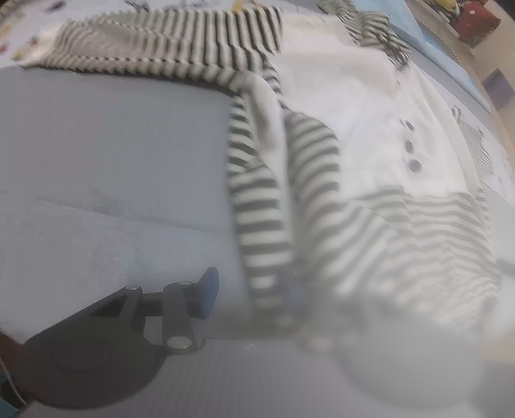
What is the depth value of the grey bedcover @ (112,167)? Approximately 0.195 m
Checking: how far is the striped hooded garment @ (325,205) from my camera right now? Approximately 0.175 m
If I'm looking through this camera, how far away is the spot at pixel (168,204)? Approximately 0.199 m
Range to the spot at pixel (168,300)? Approximately 0.087 m
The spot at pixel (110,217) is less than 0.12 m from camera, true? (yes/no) No
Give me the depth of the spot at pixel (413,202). Approximately 0.258 m
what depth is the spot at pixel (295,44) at Approximately 0.311 m
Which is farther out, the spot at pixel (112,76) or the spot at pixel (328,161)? The spot at pixel (112,76)
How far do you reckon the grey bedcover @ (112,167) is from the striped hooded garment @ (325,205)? Approximately 0.191 m
